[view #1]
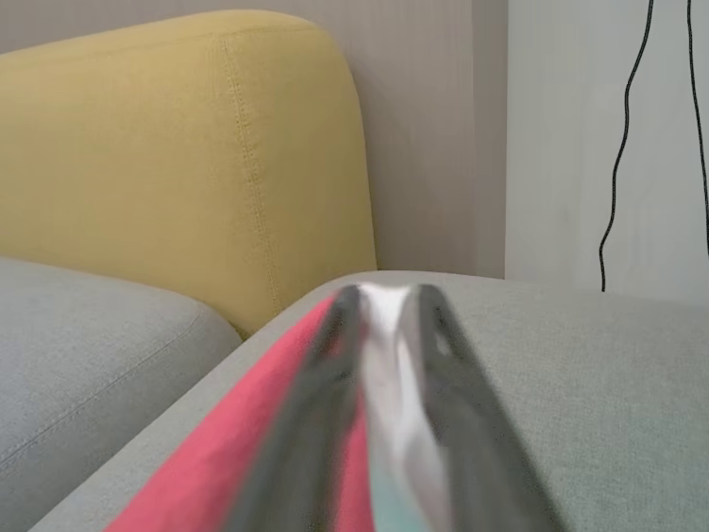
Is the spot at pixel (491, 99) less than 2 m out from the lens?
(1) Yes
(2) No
(1)
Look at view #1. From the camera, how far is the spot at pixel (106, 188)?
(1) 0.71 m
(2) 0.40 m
(1)
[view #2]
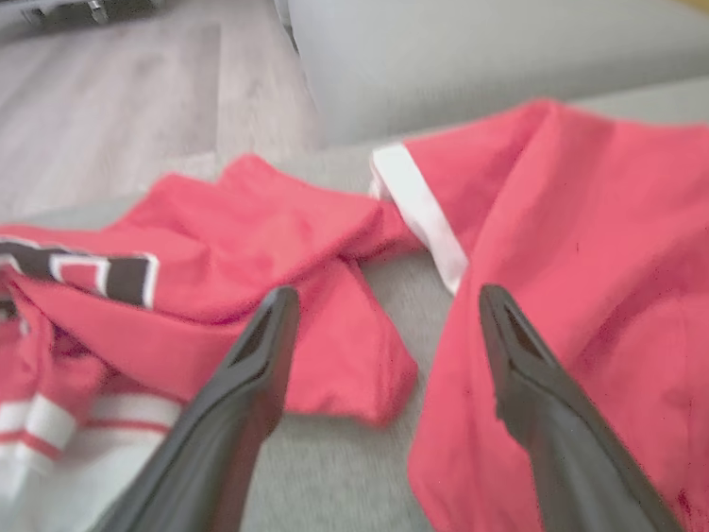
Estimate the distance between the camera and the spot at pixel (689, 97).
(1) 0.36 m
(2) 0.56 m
(1)
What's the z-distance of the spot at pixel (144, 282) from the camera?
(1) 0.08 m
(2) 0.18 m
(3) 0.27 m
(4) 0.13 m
(2)
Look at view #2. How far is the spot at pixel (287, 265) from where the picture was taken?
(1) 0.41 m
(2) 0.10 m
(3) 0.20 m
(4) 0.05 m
(3)
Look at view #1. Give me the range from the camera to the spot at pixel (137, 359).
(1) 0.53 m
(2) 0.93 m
(1)
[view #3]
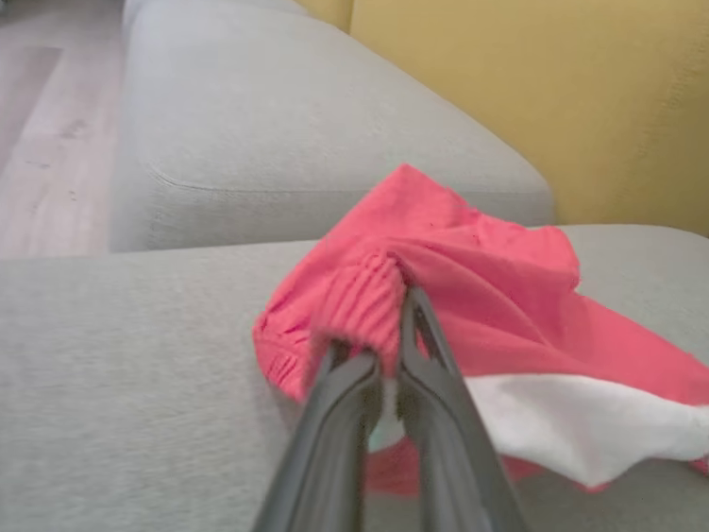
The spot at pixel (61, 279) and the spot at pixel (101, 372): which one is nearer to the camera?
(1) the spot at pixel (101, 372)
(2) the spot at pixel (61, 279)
(1)
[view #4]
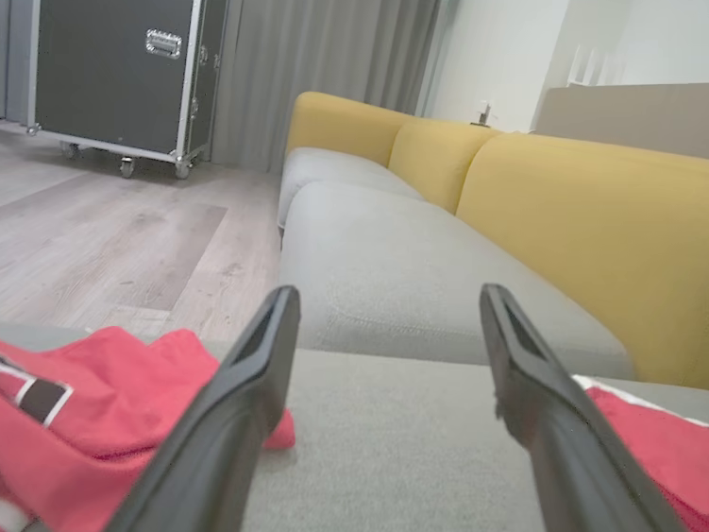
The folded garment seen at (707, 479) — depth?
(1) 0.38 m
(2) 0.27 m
(2)
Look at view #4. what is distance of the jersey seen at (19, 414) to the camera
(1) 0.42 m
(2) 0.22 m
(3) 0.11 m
(2)
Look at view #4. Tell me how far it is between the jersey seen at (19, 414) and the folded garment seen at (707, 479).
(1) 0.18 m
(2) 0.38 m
(2)
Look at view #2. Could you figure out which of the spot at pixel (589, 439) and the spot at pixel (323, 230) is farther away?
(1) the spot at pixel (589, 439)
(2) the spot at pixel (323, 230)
(2)
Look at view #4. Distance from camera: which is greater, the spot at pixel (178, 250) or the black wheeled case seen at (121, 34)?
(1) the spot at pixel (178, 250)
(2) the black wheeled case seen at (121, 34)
(2)
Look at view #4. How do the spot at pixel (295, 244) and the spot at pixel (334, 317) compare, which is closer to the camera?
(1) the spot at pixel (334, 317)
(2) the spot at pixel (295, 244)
(1)
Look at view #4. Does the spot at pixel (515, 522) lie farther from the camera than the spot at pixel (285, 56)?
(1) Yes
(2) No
(2)
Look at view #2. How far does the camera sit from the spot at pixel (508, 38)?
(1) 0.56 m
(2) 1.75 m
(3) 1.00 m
(1)
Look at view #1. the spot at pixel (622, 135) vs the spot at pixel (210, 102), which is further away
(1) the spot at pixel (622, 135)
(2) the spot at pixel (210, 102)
(1)
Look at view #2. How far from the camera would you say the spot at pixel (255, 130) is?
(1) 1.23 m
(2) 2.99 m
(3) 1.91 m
(1)
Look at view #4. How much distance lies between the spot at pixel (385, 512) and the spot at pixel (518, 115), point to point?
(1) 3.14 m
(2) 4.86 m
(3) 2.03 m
(3)
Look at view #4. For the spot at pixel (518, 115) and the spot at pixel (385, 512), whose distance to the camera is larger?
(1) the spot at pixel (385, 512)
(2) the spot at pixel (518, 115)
(2)
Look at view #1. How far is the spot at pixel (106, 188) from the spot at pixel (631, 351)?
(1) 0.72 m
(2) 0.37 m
(1)
